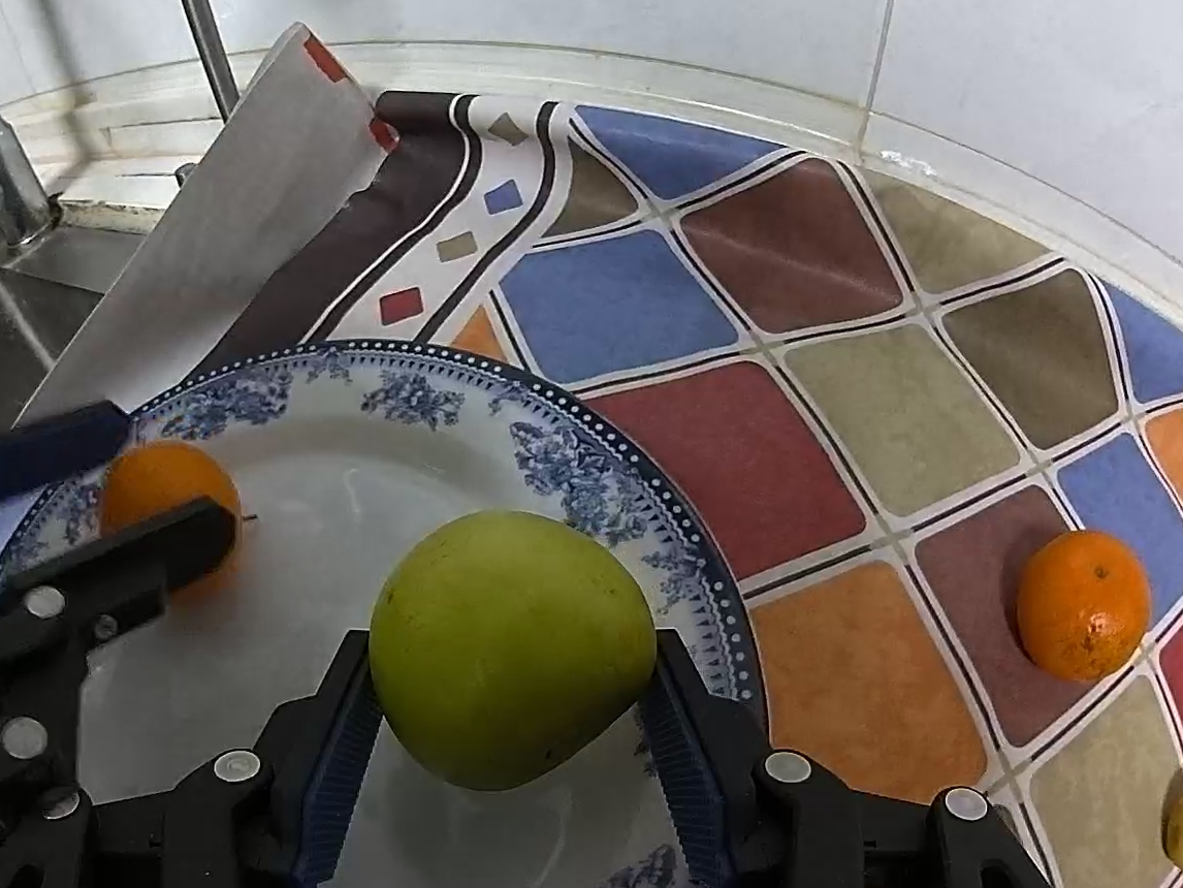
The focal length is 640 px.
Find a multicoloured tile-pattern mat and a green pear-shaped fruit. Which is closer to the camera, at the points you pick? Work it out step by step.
Multicoloured tile-pattern mat: pixel (761, 445), depth: about 17.4 cm
Green pear-shaped fruit: pixel (510, 648), depth: about 8.6 cm
Depths: 8.6 < 17.4
Answer: green pear-shaped fruit
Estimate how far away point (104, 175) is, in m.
0.34
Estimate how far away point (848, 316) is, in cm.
20.2
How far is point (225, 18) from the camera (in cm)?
25.6
